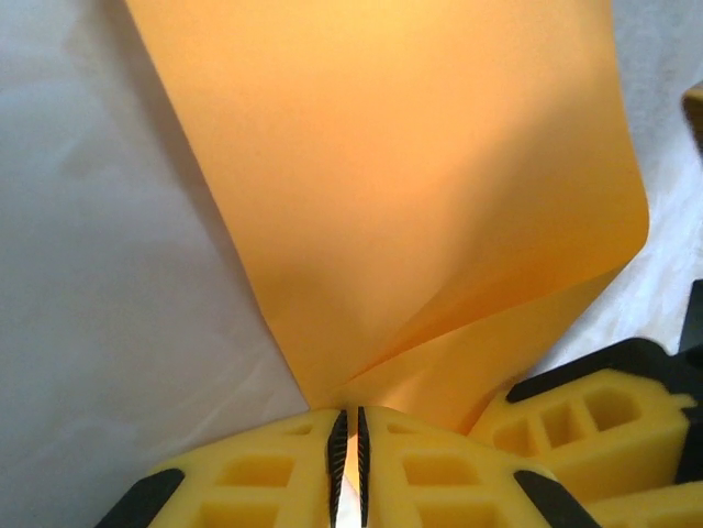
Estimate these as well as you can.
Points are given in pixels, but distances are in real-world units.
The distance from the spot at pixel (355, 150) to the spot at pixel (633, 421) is 8.5 centimeters.
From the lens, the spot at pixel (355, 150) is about 7.1 centimeters away.
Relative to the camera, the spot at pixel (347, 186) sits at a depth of 7.3 centimeters.
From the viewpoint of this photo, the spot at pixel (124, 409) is 6.4 centimeters away.
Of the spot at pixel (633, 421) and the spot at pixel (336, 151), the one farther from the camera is the spot at pixel (633, 421).
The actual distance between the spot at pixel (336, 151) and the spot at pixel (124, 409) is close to 5.1 centimeters.
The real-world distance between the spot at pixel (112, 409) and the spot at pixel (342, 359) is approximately 4.1 centimeters.
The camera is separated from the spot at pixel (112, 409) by 6.3 centimeters.
